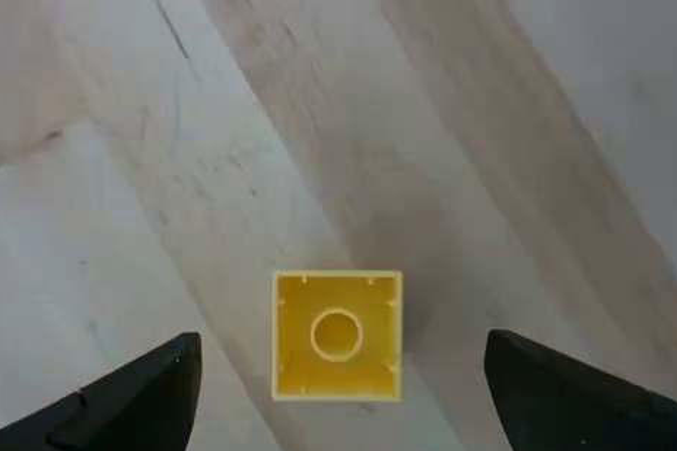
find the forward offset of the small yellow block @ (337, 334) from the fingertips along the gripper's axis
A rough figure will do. The small yellow block @ (337, 334): 1 cm.
